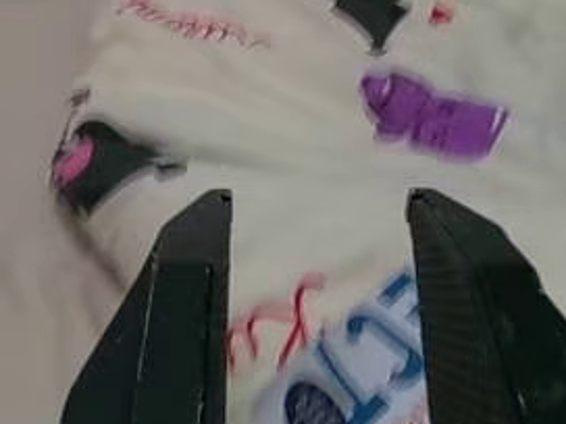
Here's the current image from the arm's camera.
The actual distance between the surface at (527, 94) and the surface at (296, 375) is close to 366 mm.
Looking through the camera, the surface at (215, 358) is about 80 mm away.
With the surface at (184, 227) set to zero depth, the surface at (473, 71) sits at 583 mm.
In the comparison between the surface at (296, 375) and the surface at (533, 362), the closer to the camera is the surface at (533, 362).
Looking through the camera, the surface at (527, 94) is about 649 mm away.
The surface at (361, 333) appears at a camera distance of 408 mm.
